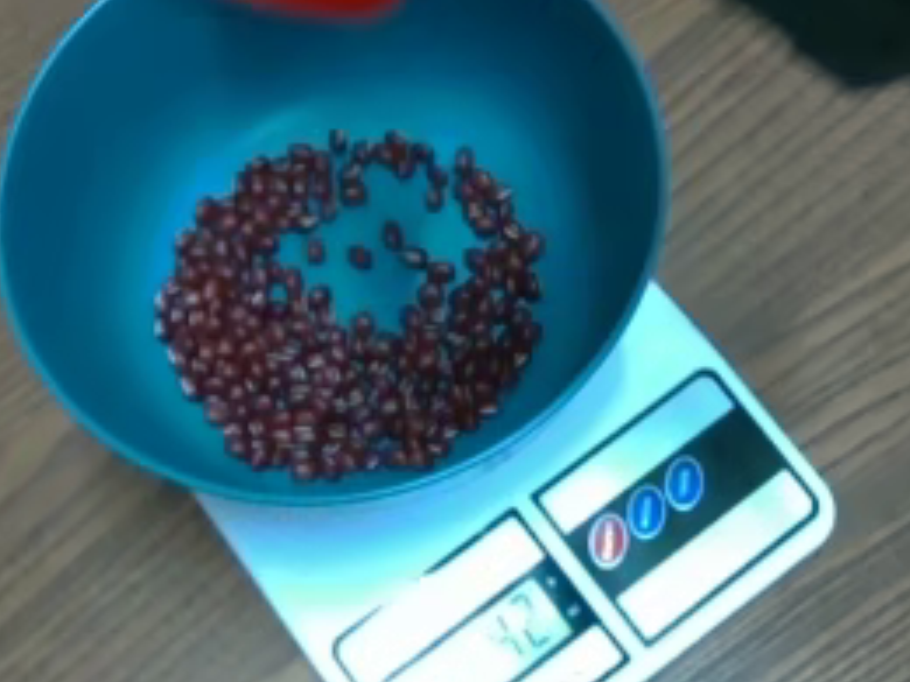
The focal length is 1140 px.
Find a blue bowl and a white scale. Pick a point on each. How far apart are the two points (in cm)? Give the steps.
Blue bowl: pixel (183, 82), depth: about 32.8 cm
White scale: pixel (488, 599), depth: about 33.2 cm
Gap across the image: about 17.4 cm
Depth gap = 33.2 - 32.8 = 0.4 cm
Distance = sqrt(gap across the image^2 + depth gap^2) = sqrt(17.4^2 + 0.4^2) = 17.4 cm
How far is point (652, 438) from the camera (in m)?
0.34
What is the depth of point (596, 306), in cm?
31.2
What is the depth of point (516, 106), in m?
0.34
